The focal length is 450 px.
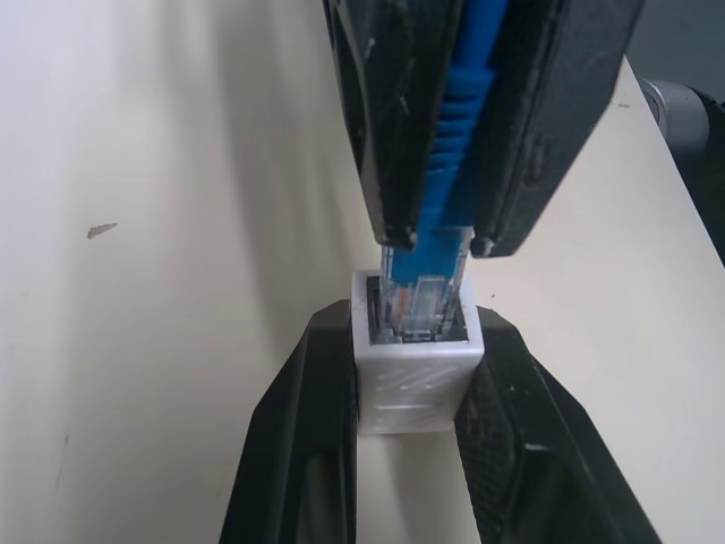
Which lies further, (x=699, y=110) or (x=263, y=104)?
(x=699, y=110)

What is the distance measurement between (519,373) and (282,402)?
0.035 metres

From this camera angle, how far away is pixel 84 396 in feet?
0.313

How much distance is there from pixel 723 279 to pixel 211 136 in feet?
0.493

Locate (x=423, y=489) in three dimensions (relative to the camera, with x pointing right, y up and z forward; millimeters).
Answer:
(12, -44, 90)

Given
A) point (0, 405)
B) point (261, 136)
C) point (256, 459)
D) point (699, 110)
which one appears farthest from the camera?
point (699, 110)

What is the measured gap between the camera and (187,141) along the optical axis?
0.127 metres

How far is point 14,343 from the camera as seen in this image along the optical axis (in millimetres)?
98

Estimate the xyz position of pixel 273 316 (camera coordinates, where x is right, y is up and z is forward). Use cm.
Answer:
(-2.1, -1.0, 10.6)

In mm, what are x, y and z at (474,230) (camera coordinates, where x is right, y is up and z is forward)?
(15, 6, 59)

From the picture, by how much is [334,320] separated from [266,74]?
9.8 cm

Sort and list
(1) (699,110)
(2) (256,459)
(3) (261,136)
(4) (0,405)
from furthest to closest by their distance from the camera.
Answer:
(1) (699,110)
(3) (261,136)
(4) (0,405)
(2) (256,459)

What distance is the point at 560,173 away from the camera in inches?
2.15

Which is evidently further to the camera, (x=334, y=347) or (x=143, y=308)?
(x=143, y=308)

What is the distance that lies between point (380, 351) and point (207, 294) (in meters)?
0.055

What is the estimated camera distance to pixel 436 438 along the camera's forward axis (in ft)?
0.304

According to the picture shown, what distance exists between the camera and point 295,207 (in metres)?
0.120

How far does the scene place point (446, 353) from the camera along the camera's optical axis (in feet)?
0.223

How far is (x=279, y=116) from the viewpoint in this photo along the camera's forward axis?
13.4 centimetres

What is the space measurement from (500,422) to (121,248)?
97 millimetres

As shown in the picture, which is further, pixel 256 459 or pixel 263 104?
pixel 263 104

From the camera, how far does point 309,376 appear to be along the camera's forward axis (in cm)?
6.6
